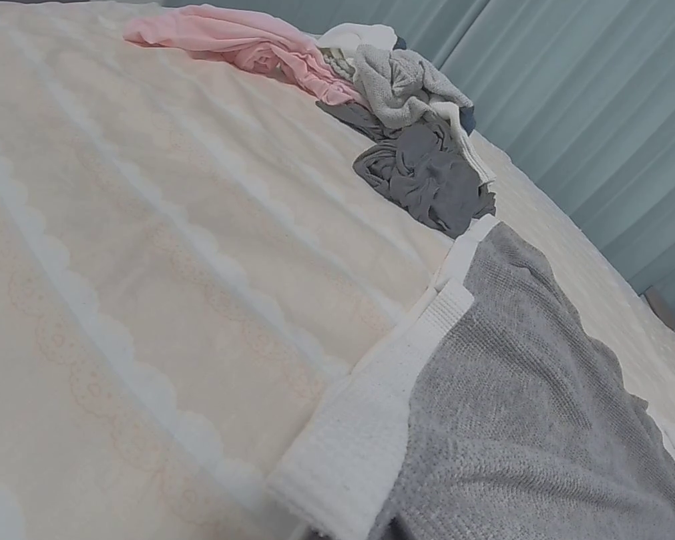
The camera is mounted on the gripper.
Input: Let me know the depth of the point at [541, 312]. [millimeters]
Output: 300
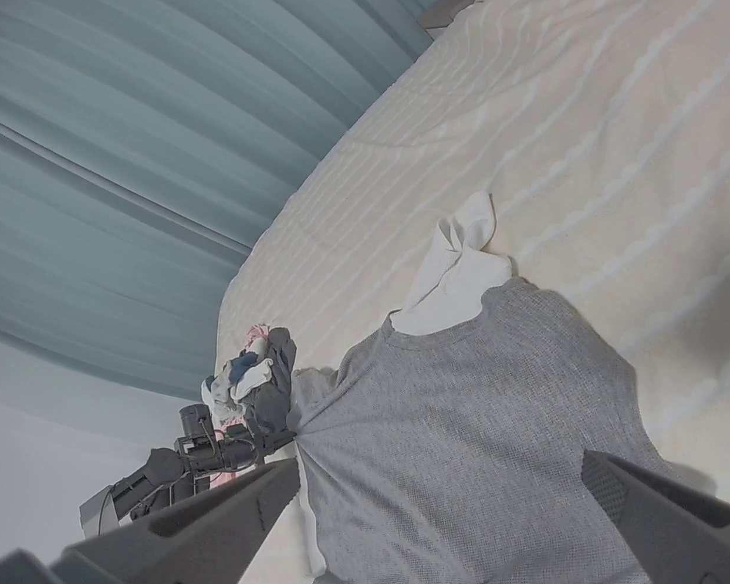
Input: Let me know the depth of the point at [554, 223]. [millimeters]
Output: 308
